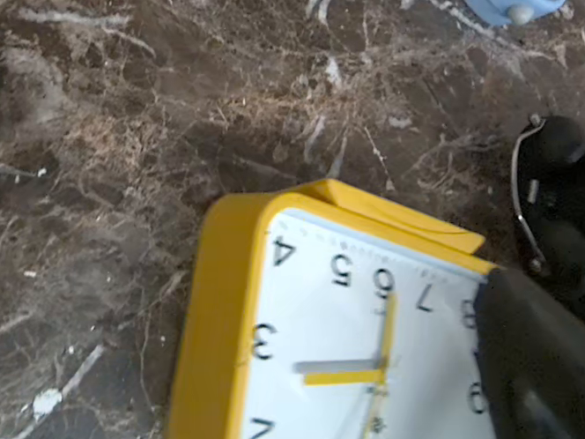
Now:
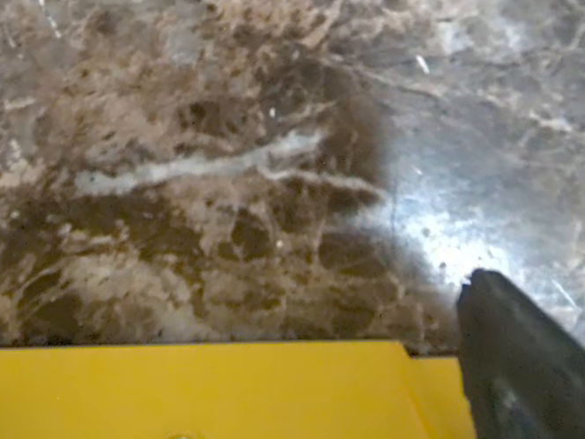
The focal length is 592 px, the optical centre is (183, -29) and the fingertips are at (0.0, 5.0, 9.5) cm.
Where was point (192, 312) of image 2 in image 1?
[61, 88]
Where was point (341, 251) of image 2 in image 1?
[132, 73]
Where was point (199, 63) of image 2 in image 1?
out of view
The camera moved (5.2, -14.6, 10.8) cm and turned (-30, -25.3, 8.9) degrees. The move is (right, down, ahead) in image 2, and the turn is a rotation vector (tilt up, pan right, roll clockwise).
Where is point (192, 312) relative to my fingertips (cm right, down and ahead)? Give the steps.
In image 1: (61, 88)
Lens distortion: small
Corrected for the turn = (61, 88) rotated by (30, 25.3, -8.9) degrees = (327, -239)
Disparity in y = -239 - 312 = -551 px
Pixels from centre = -239 - (-29) = -210 px
Depth = (focal length × move down - pixels from centre × move ahead) / disparity = (592 × (-14.6) - (-210) × 10.8) / (-551) = (-8643.2 - (-2268)) / (-551) = -6375.2 / (-551) = 11.6 cm
Right of the camera ≈ 0.2 cm
Down from the camera ≈ 6.3 cm
Offset = (right, down, depth) - fingertips = (0.2, 6.3, 11.6) - (0.0, 5.0, 9.5) = (0.2, 1.3, 2.1) cm
Is that point where the fingertips would close? no
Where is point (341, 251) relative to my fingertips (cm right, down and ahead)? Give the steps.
In image 1: (132, 73)
Lens distortion: small
Corrected for the turn = (132, 73) rotated by (30, 25.3, -8.9) degrees = (405, -271)
Disparity in y = -271 - 251 = -522 px
Pixels from centre = -271 - (-29) = -242 px
Depth = (focal length × move down - pixels from centre × move ahead) / disparity = (592 × (-14.6) - (-242) × 10.8) / (-522) = (-8643.2 - (-2613.6)) / (-522) = -6029.6 / (-522) = 11.6 cm
Right of the camera ≈ 3.1 cm
Down from the camera ≈ 5.1 cm
Offset = (right, down, depth) - fingertips = (3.1, 5.1, 11.6) - (0.0, 5.0, 9.5) = (3.1, 0.1, 2.1) cm
Is that point where the fingertips would close? no
